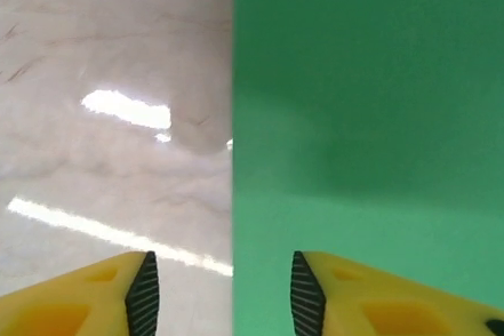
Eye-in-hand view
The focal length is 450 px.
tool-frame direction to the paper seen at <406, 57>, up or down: Up.
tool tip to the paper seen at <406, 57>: 59 mm.
